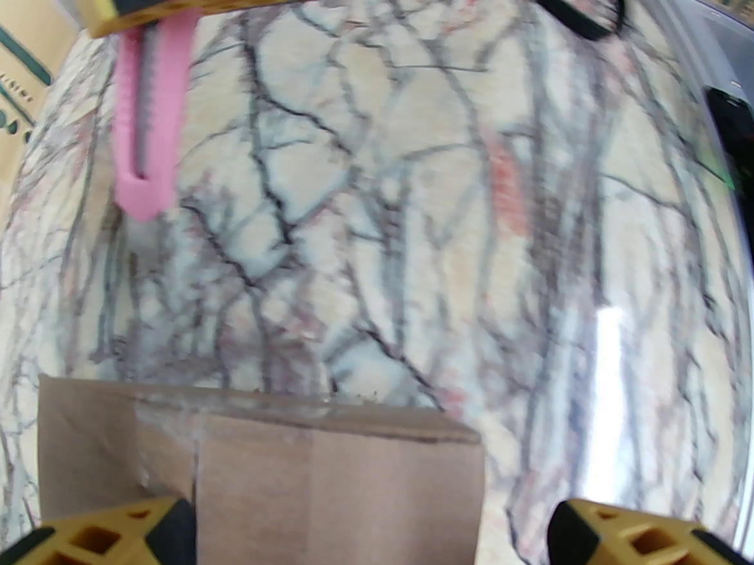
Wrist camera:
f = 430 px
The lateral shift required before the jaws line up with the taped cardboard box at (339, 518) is 0.3cm left.
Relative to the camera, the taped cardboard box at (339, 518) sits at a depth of 8.8cm.
